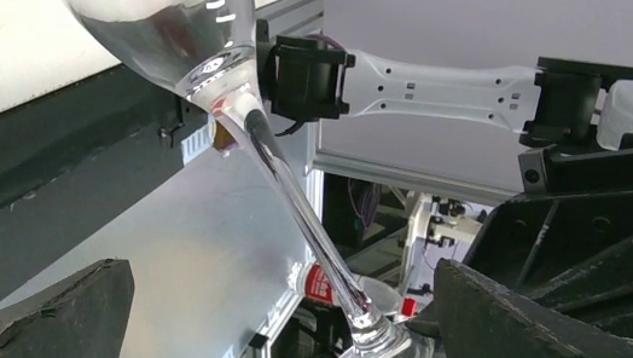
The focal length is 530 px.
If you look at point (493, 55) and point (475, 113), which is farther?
point (493, 55)

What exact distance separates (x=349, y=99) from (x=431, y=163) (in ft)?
1.165

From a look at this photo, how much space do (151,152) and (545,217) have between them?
1.268ft

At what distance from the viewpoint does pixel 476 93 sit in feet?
1.821

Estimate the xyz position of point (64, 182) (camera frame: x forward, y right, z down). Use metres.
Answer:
(0.403, -0.200, 0.002)

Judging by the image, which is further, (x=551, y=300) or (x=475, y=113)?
(x=475, y=113)

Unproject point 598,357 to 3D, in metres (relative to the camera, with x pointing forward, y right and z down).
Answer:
(0.078, 0.041, 0.026)

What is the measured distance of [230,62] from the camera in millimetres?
157

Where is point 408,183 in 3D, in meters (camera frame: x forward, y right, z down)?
(0.907, 0.156, 0.008)

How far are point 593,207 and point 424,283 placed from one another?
2.542 meters

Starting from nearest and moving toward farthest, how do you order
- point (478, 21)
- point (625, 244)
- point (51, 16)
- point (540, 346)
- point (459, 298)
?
1. point (540, 346)
2. point (459, 298)
3. point (625, 244)
4. point (51, 16)
5. point (478, 21)

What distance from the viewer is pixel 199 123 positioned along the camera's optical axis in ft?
1.888

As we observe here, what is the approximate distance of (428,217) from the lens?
2162mm

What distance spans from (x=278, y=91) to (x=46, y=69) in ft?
0.793

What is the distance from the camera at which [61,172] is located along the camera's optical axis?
39.8 centimetres

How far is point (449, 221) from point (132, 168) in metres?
1.866

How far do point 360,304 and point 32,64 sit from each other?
0.983ft

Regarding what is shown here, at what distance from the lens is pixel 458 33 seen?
2.606 feet

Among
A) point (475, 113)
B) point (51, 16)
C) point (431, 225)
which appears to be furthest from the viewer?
point (431, 225)

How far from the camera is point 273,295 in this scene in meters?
0.921

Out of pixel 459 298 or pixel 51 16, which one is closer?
pixel 459 298

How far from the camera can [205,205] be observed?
2.051ft

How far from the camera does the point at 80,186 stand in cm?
42.1
